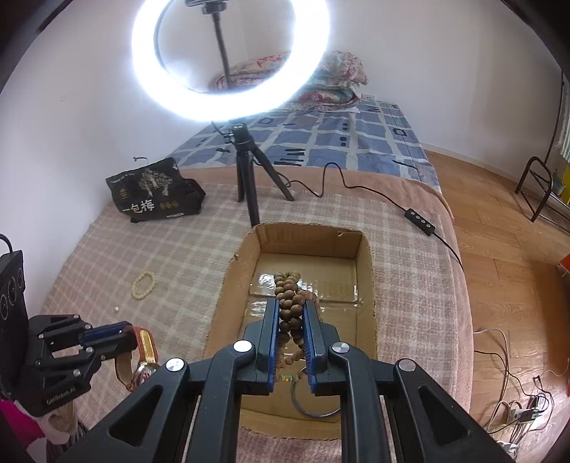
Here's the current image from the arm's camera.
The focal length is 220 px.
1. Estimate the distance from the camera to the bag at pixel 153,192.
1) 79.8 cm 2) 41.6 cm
2
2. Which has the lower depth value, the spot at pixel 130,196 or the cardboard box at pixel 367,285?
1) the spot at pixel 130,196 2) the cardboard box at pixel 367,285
2
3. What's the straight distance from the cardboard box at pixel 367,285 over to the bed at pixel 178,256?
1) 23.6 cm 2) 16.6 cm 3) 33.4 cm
3
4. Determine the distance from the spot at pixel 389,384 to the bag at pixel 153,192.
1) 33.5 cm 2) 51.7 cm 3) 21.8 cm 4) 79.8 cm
2
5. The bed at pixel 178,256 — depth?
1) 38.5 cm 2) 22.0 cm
1
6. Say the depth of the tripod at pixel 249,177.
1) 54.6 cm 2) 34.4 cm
2
